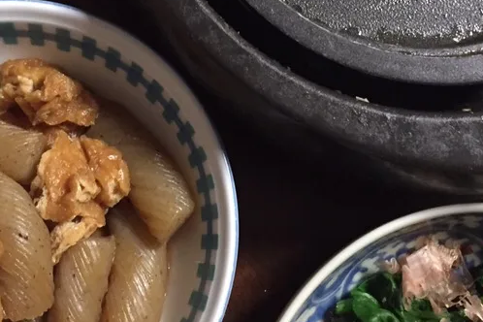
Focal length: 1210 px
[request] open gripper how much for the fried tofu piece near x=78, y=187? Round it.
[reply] 3 centimeters.
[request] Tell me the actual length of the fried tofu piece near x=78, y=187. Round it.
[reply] 5 centimeters.
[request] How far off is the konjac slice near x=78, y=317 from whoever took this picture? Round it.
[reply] 42 centimeters.
